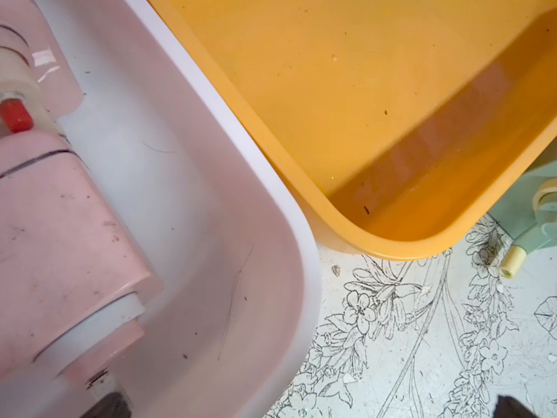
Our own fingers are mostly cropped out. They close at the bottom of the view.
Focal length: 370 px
Q1. Depth to the yellow bin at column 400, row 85, please.
A. 0.03 meters B. 0.27 meters C. 0.07 meters D. 0.13 meters
A1. B. 0.27 meters

Q2. Looking through the wrist camera, do I go up or down to face the yellow bin head-on?
A. up B. down
A2. A. up

Q3. Left/right offset of the yellow bin with respect to the end effector?
A. right by 0.07 meters B. left by 0.07 meters
A3. A. right by 0.07 meters

